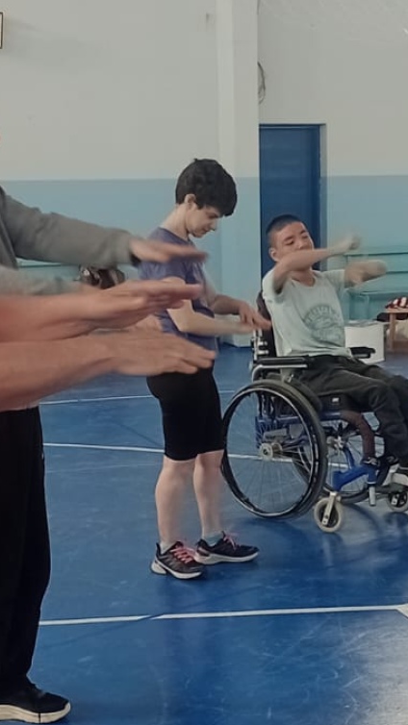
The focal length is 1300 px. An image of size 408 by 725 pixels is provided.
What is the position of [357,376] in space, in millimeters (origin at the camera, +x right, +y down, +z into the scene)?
(575, 53, 4862)

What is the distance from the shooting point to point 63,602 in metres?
4.04

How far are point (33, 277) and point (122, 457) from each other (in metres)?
3.93

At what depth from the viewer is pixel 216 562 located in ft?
14.5

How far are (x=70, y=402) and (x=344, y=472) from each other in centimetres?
346

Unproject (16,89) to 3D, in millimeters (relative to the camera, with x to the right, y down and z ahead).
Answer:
(-1353, -1969, 9570)

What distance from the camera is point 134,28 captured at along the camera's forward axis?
32.2 feet

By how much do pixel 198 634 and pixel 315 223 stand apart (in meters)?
7.33

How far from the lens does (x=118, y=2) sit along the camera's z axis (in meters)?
9.74

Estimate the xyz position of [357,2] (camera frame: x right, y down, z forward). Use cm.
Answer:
(118, -276, 1010)

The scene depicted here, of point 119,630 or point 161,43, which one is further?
point 161,43

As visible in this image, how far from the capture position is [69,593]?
4.12 metres

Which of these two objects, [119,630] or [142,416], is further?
[142,416]

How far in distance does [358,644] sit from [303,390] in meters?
1.41

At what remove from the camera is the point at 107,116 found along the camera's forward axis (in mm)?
9838

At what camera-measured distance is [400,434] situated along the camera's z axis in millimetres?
4728

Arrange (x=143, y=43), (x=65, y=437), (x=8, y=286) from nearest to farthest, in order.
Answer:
(x=8, y=286), (x=65, y=437), (x=143, y=43)

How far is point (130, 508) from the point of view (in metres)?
5.21

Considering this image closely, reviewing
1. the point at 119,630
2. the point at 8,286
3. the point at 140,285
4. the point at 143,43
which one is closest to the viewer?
the point at 140,285

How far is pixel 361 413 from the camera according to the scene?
481 cm

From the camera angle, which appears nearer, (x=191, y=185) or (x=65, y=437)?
(x=191, y=185)

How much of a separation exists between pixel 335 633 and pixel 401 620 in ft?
0.74

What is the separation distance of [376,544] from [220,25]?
616 centimetres
